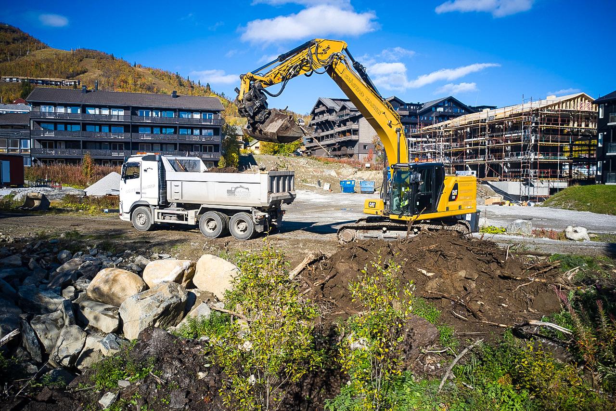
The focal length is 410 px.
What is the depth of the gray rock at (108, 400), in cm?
569.1
